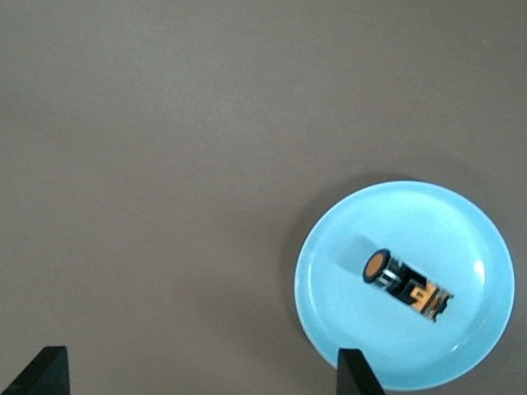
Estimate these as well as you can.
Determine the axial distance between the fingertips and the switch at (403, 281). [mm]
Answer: 216 millimetres
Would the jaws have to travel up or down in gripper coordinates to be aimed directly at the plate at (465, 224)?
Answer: Up
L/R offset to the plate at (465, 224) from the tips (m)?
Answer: Right by 0.214 metres
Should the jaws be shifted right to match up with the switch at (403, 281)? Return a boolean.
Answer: True
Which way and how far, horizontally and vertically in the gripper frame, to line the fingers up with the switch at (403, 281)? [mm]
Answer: Right by 154 millimetres, down by 24 millimetres
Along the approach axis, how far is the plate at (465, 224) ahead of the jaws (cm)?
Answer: 23.6 centimetres
